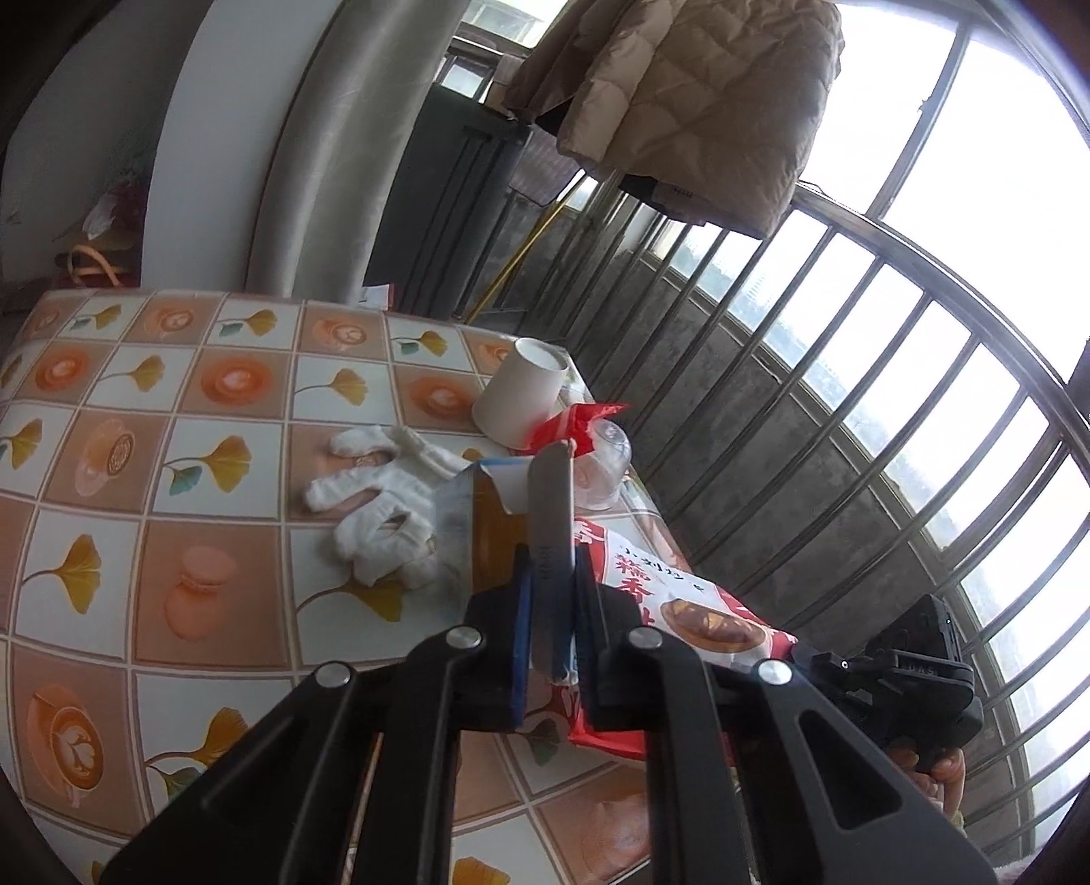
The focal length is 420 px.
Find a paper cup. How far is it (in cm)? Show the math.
Position in the image: (520, 395)
Edges: (492, 440), (553, 347)
Apparent size = √((553 − 492)² + (440 − 347)²) = 111 px
Real size ≈ 9.9 cm
Distance from the camera = focal length × real size / apparent size = 420 × 9.9 / 111 = 37.5 cm
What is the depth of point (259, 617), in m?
0.174
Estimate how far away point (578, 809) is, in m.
0.170
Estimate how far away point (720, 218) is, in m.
0.725
